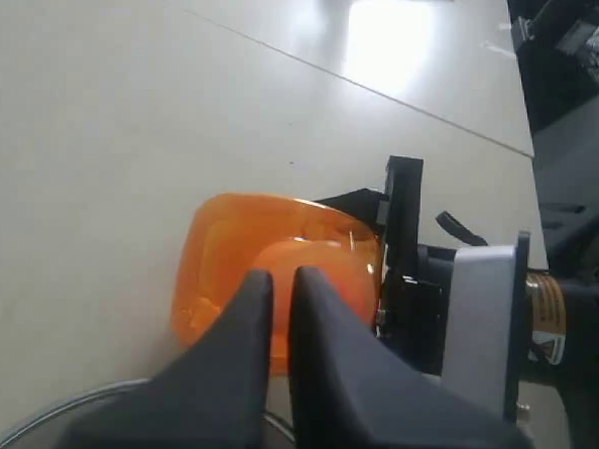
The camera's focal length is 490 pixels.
Query: Range to the surface at x=116, y=306 in cm? Round it. Number only.
Result: 40
Query: Give me the range from the camera to the surface at x=266, y=146. Give it in cm. Round it. Number only.
Result: 56
Query: Distance from camera: which is greater, the surface at x=140, y=310 or the surface at x=566, y=290?
Result: surface at x=140, y=310
Query: closer to camera: the surface at x=130, y=195 or the surface at x=335, y=389?
Result: surface at x=335, y=389
Query: Work out how far the surface at x=44, y=167 is from the camera's viewpoint. Give it in cm. Round it. Number only.
Result: 46
Query: How far would I have to move to get from the surface at x=566, y=290 to the surface at x=44, y=167 in a straight line in cm? Round it. Number only.
Result: 43
Query: Estimate the real-world distance between the surface at x=116, y=306 and the surface at x=335, y=389. Give it in cm. Round it. Number only.
Result: 36
